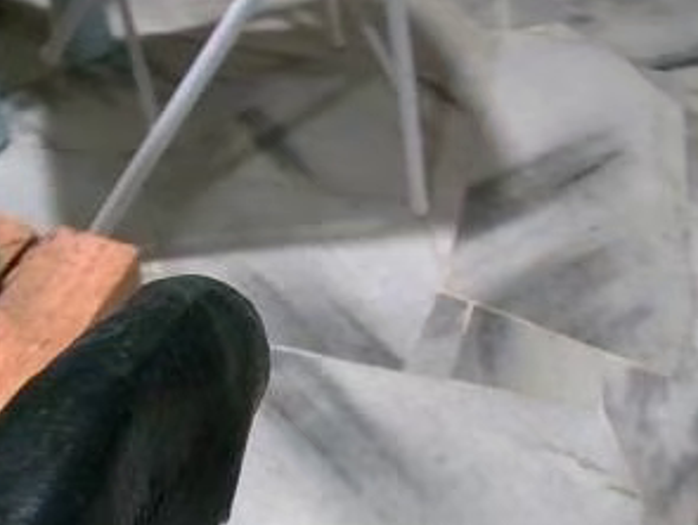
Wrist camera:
**The point at (637, 405) is how far from the camera, in metres? Number only.**
1.045

**What's the range from the camera to the point at (552, 214), in metres? Number only.**
1.259

**Which one is less deep in the scene, the point at (462, 448) or the point at (162, 303)?**
point at (162, 303)

